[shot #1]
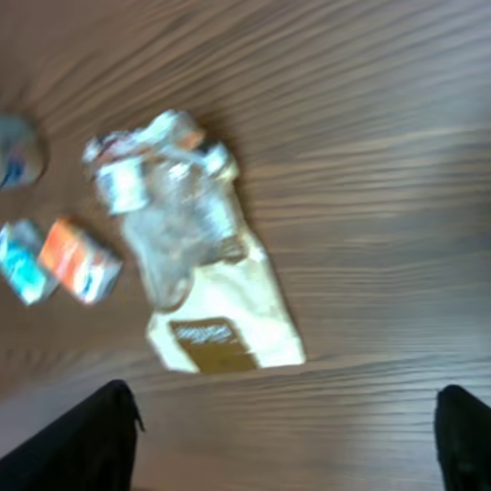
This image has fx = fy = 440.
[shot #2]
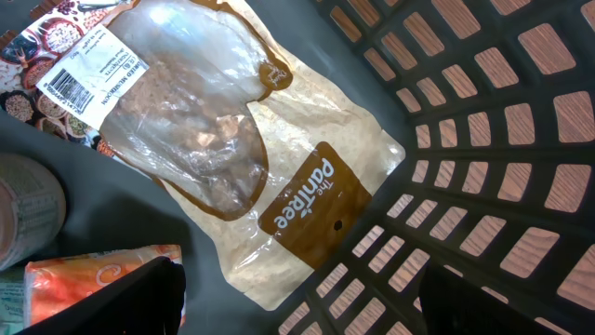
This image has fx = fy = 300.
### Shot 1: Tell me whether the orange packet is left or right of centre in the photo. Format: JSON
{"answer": "left"}

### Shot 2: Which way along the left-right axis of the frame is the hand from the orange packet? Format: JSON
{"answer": "right"}

